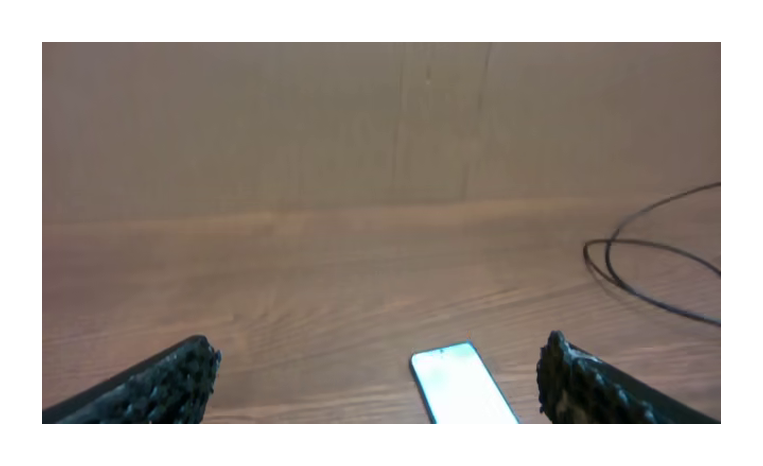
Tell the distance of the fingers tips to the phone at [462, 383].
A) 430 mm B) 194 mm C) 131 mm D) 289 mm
D) 289 mm
